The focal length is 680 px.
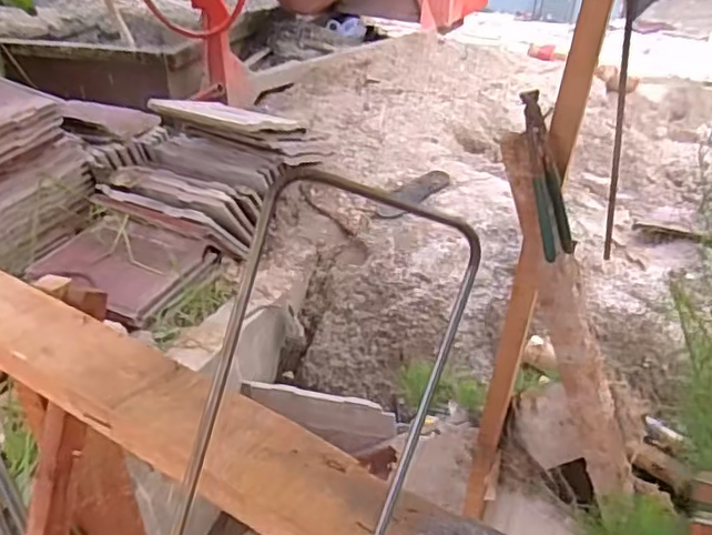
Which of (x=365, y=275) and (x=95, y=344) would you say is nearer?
(x=95, y=344)

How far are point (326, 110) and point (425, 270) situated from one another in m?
0.888

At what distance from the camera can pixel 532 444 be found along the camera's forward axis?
1227mm

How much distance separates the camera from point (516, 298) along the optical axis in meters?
1.031

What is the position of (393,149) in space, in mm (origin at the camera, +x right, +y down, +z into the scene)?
(118, -374, 2140)

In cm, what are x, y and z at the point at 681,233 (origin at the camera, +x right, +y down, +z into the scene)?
(86.1, -8.9, 178.8)

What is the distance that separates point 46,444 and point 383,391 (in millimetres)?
790

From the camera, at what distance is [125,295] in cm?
161.1

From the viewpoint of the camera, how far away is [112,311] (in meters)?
1.574

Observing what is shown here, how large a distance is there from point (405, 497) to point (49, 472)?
66.4 cm

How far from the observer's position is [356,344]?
1712mm

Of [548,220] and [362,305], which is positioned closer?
[548,220]

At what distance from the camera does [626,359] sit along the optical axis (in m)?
1.393

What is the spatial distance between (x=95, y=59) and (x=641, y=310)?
6.376 ft

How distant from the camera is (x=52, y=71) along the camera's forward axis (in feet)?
7.816

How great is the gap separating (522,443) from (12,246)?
1.335m

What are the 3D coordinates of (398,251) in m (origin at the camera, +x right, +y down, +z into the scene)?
(0.111, -0.042, 1.764)

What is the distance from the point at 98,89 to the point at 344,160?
95.6 cm

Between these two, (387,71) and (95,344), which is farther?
(387,71)

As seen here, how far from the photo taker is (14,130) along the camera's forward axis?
1.608m

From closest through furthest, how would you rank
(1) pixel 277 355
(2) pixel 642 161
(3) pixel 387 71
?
1. (1) pixel 277 355
2. (2) pixel 642 161
3. (3) pixel 387 71

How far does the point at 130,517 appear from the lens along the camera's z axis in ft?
4.331

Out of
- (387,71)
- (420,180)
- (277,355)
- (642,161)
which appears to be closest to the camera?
(277,355)
